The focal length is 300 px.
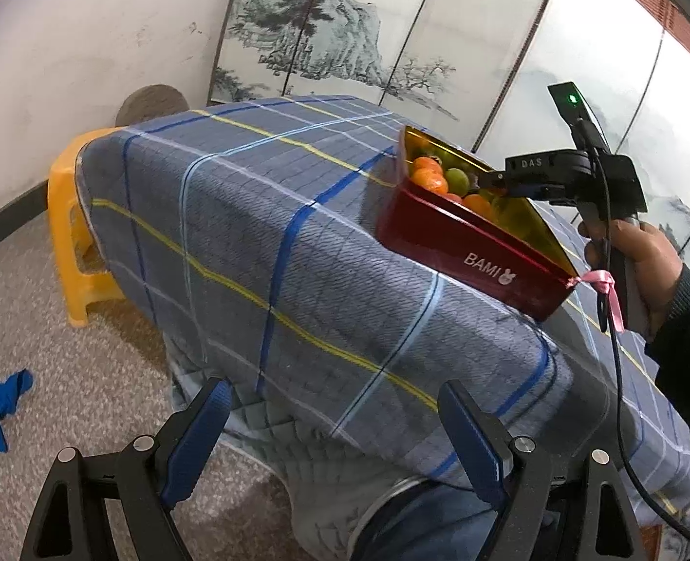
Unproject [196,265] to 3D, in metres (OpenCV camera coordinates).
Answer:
(-0.139, -0.016, 0.258)

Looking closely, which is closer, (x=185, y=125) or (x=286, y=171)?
(x=286, y=171)

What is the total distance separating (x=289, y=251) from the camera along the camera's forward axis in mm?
208

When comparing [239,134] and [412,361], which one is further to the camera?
[239,134]

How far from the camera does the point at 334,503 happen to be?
12.35 inches

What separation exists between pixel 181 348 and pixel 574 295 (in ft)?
1.863

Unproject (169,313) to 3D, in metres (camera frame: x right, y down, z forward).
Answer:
(-0.232, 0.041, 0.346)

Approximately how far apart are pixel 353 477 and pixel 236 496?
382 mm

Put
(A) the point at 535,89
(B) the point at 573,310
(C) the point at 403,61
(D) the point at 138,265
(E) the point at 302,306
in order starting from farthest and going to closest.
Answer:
(C) the point at 403,61, (A) the point at 535,89, (D) the point at 138,265, (B) the point at 573,310, (E) the point at 302,306

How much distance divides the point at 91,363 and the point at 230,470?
1.564ft

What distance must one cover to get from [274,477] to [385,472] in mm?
430

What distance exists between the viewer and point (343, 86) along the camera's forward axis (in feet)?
3.957

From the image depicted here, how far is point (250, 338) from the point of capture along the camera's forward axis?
0.936 ft

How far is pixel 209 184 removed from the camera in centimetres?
20.9

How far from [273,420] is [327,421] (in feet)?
0.726

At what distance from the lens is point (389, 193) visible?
284 mm

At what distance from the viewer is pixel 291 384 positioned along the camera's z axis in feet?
0.971

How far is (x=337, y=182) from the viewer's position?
26.4 cm

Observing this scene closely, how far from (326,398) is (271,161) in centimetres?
23.5

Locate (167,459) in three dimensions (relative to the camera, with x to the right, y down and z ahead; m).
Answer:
(-0.046, 0.046, 0.057)

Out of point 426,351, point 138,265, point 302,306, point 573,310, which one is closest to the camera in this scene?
point 426,351

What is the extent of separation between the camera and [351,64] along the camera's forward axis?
1.130 metres
